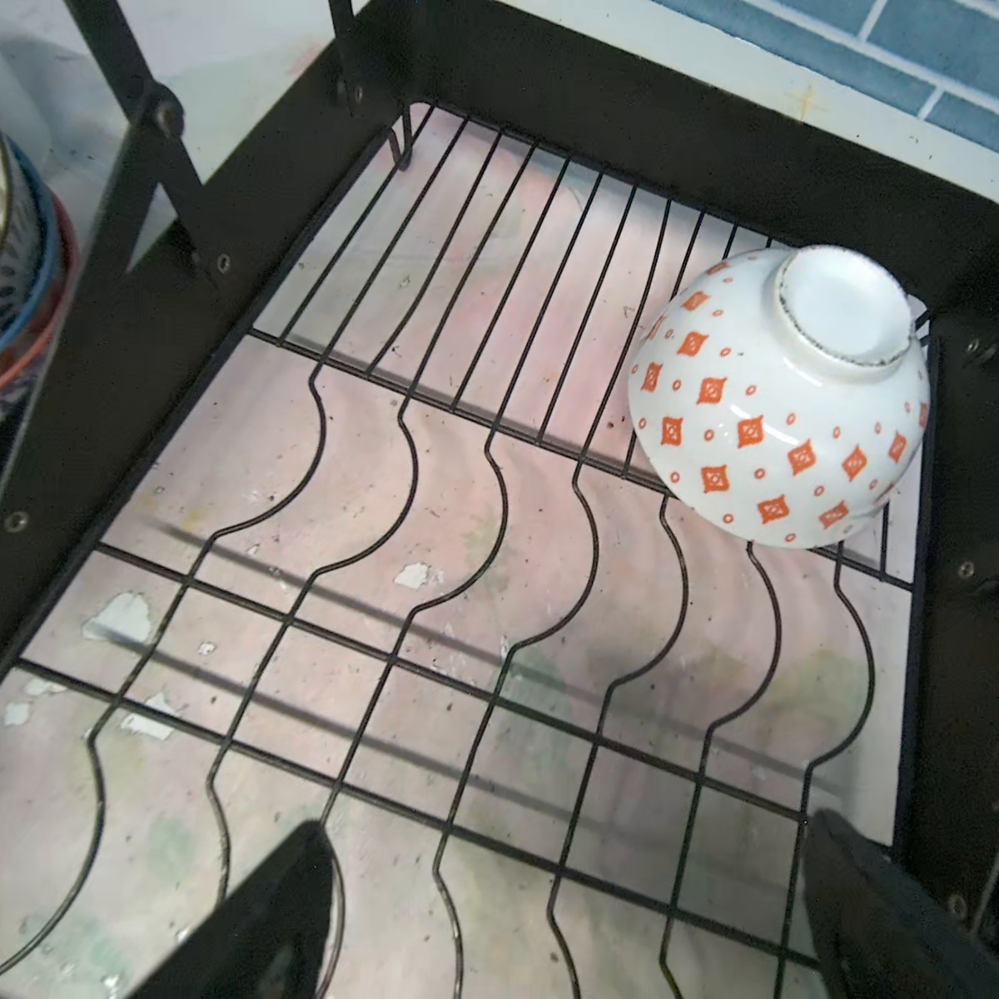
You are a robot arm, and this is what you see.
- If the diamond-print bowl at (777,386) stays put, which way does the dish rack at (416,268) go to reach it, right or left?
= right
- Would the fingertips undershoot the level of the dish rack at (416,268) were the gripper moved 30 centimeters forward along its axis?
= Nope.
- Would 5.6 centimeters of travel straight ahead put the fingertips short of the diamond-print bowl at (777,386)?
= Yep.
